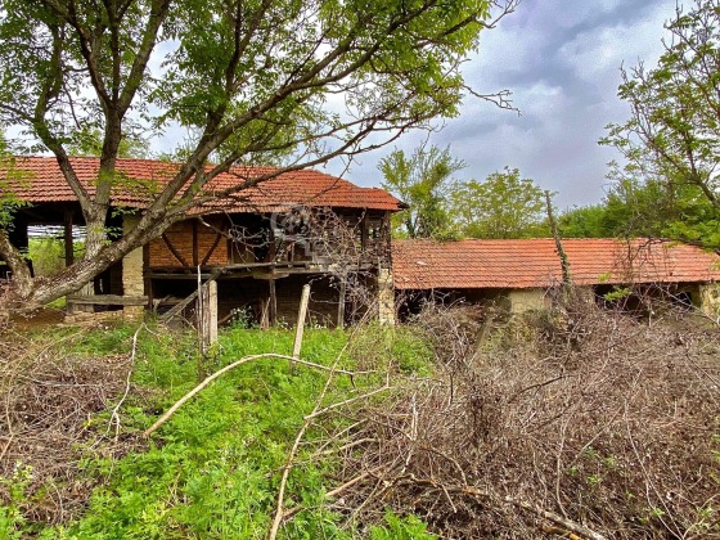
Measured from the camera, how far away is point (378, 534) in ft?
7.56

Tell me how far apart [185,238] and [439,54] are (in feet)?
25.3

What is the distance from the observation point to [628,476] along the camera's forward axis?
8.76ft

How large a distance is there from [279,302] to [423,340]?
6385 mm

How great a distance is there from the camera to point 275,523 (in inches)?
88.2

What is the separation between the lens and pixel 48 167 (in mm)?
9986

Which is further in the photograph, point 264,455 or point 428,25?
point 428,25

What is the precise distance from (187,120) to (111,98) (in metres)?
1.04

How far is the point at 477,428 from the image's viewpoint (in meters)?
2.86

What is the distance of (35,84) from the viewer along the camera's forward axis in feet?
19.1

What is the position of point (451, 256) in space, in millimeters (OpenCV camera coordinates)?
(3187, -481, 15097)

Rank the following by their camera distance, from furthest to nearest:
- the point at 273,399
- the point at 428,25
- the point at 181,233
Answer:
the point at 181,233, the point at 428,25, the point at 273,399

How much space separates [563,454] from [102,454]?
126 inches

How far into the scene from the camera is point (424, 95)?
5722 mm

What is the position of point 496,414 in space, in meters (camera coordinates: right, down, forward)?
(0.89, 0.95, 2.86)

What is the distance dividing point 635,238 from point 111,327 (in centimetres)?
1369

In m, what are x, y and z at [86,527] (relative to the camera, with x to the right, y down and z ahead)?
(-1.53, 1.44, 2.27)

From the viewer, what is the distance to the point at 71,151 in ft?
21.7

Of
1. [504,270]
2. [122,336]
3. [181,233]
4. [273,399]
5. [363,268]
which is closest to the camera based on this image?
[273,399]

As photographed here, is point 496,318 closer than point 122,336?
No

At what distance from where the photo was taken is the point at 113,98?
5.59 meters

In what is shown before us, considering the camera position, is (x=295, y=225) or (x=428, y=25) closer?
(x=428, y=25)

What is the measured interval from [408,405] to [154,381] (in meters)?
2.66
